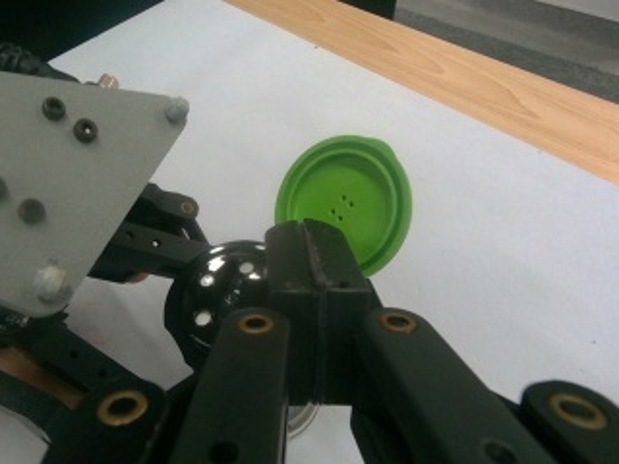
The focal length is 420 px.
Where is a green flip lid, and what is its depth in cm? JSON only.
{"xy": [345, 198], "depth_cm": 11.7}
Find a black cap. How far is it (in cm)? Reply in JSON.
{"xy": [215, 290], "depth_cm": 11.6}
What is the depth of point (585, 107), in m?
0.307
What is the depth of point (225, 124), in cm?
31.8
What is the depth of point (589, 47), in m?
1.273
